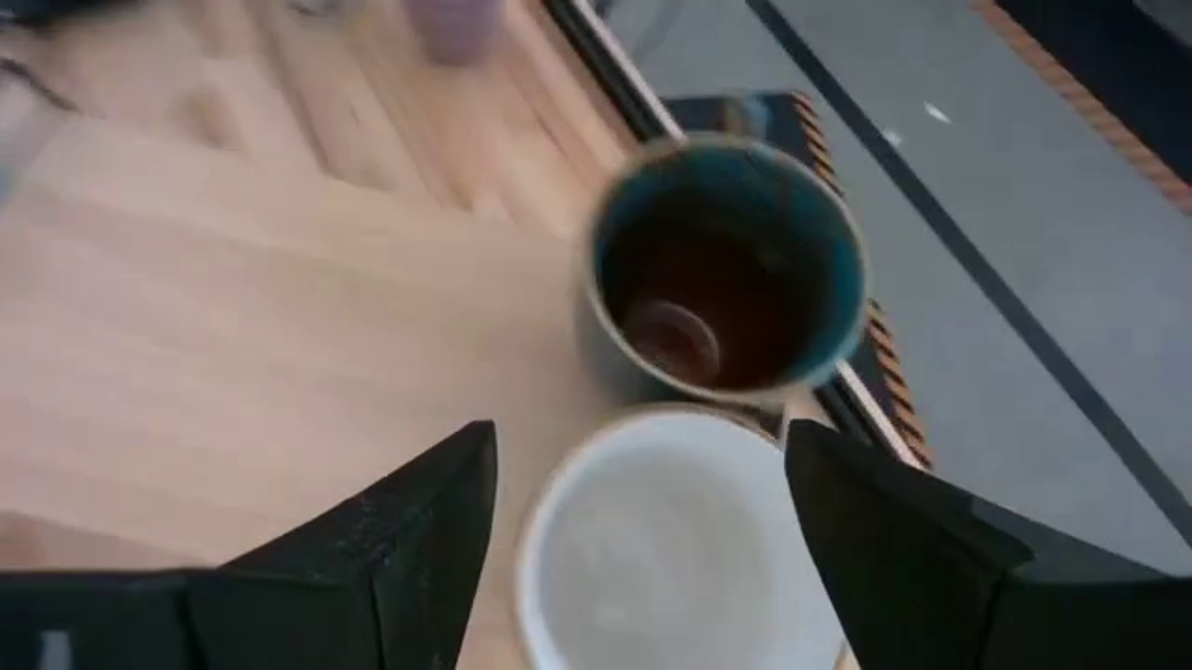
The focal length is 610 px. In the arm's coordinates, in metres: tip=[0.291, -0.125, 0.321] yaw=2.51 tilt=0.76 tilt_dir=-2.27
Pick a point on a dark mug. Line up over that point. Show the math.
Dark mug: at (727, 272)
Spot straight below the gripper: (609, 496)
Offset right in the picture ≈ 0.059 m
Offset up in the picture ≈ 0.106 m
Picture right, in the arm's axes = (cos(yaw), sin(yaw)) = (cos(2.51), sin(2.51)) = (-0.807, 0.590)
Picture up, in the arm's axes = (-sin(yaw), cos(yaw)) = (-0.590, -0.807)
Move = offset right · picture right + offset up · picture up = 0.059 · (-0.807, 0.590) + 0.106 · (-0.590, -0.807) = (-0.110, -0.051) m
New position = tip + move = (0.291, -0.125) + (-0.110, -0.051) = (0.181, -0.176) m
Length of the move = √((-0.110)² + (-0.051)²) = 0.121 m
Lined up to begin with (within 0.02 m)? 0.121 ≥ 0.02, so no
